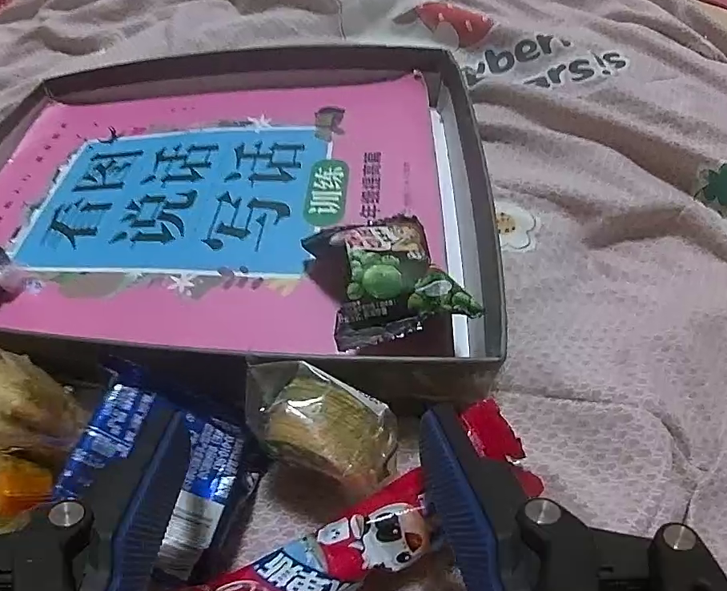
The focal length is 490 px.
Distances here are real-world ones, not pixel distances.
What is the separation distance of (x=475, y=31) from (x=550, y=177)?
0.476 ft

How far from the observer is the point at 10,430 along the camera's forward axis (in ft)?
0.393

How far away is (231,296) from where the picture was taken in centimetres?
19.7

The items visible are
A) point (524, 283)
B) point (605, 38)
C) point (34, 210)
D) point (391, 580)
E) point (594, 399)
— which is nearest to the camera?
point (391, 580)

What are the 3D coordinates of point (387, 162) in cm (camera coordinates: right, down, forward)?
(1.3, -6.9, 24.9)

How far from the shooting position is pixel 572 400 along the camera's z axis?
157 millimetres

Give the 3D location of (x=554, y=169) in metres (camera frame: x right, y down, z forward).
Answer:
(0.103, -0.066, 0.244)

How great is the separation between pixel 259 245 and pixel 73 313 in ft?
0.298

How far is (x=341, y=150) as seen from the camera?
10.13 inches

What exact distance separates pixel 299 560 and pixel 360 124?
0.752ft

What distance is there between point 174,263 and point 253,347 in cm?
6.1

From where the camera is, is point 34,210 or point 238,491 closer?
point 238,491

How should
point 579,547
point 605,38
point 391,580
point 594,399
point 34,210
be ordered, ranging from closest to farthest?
point 579,547
point 391,580
point 594,399
point 34,210
point 605,38

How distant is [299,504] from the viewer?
5.85 inches

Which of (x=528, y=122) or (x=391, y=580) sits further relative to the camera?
(x=528, y=122)

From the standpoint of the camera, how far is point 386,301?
15.9 centimetres

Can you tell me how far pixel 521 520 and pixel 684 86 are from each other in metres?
0.348

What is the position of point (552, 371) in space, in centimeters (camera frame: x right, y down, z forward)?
(6.8, 2.7, 16.5)

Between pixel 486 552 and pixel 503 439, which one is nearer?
pixel 486 552

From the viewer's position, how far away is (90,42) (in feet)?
1.237

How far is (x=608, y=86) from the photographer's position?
263mm

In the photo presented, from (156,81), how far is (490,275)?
271mm

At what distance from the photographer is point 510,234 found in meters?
0.222
